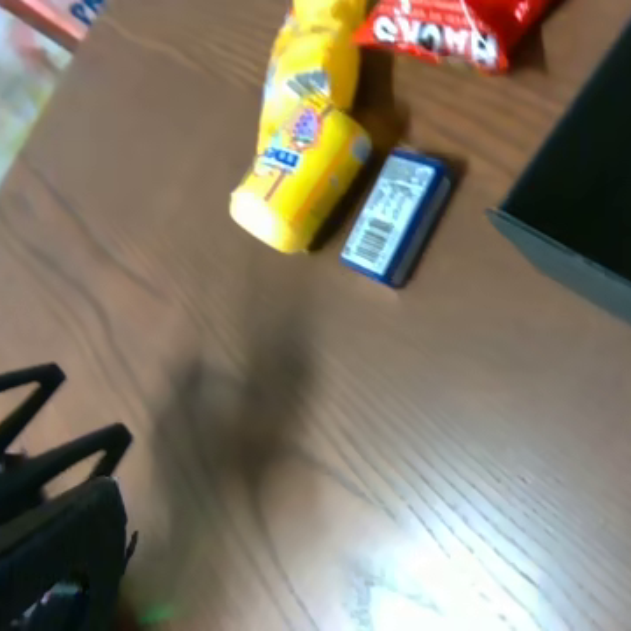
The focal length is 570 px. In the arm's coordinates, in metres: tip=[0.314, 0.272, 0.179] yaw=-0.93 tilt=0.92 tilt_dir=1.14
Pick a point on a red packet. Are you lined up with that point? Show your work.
Red packet: at (465, 32)
Spot straight below the gripper: (623, 520)
Error right in the image ≈ -0.043 m
Error up in the image ≈ 0.257 m
Image right, in the arm's axes = (cos(yaw), sin(yaw)) = (cos(-0.93), sin(-0.93)) = (0.598, -0.802)
Image up, in the arm's axes = (-sin(yaw), cos(yaw)) = (0.802, 0.598)
Move = error right * image right + error up * image up = -0.043 * (0.598, -0.802) + 0.257 * (0.802, 0.598) = (0.180, 0.188) m
Goal = tip + move = (0.314, 0.272) + (0.180, 0.188) = (0.494, 0.460) m
Length of the move = sqrt(0.180^2 + 0.188^2) = 0.260 m
Lined up (within 0.02 m)? 0.260 >= 0.02, so no
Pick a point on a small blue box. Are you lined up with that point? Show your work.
Small blue box: at (400, 212)
Spot straight below the gripper: (623, 520)
Error right in the image ≈ -0.096 m
Error up in the image ≈ 0.165 m
Image right, in the arm's axes = (cos(yaw), sin(yaw)) = (cos(-0.93), sin(-0.93)) = (0.598, -0.802)
Image up, in the arm's axes = (-sin(yaw), cos(yaw)) = (0.802, 0.598)
Move = error right * image right + error up * image up = -0.096 * (0.598, -0.802) + 0.165 * (0.802, 0.598) = (0.075, 0.176) m
Goal = tip + move = (0.314, 0.272) + (0.075, 0.176) = (0.389, 0.448) m
Length of the move = sqrt(0.075^2 + 0.176^2) = 0.191 m
Lined up (within 0.02 m)? 0.191 >= 0.02, so no
